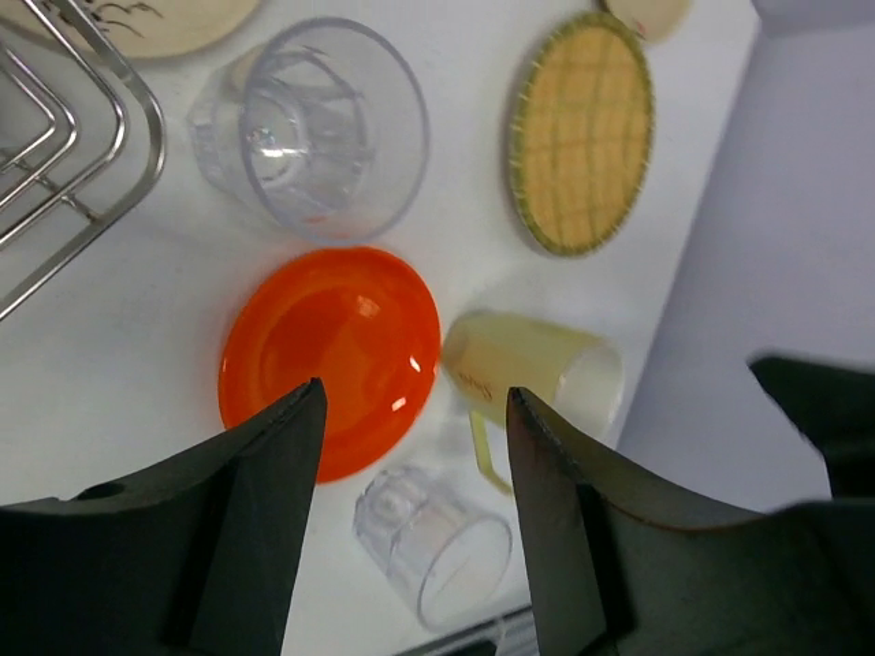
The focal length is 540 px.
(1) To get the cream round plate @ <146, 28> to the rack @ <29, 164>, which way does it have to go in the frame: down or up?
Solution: Down.
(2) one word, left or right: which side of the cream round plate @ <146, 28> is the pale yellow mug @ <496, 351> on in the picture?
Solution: Right.
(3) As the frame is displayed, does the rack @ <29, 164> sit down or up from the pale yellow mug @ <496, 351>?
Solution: Up.
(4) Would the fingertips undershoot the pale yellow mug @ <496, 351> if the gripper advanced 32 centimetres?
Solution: Nope.
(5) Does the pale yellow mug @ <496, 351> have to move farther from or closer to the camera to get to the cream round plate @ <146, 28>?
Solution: Closer.
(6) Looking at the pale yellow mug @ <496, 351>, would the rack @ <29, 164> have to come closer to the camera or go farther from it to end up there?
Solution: Farther.
